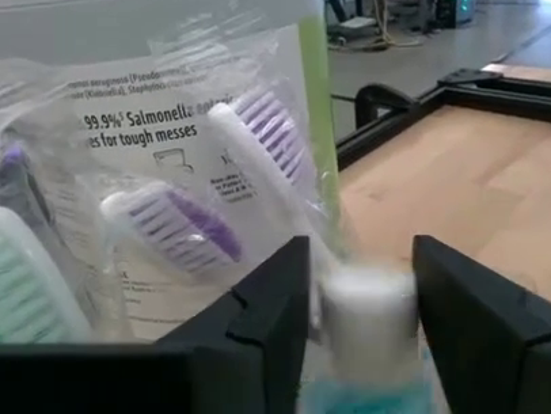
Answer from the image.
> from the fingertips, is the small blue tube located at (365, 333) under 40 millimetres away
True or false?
true
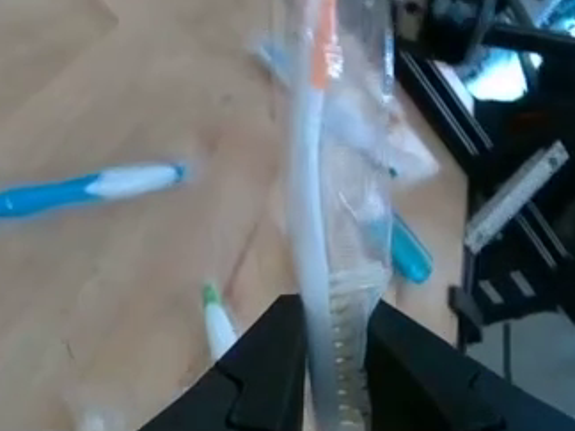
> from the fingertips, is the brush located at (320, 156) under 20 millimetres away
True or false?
false
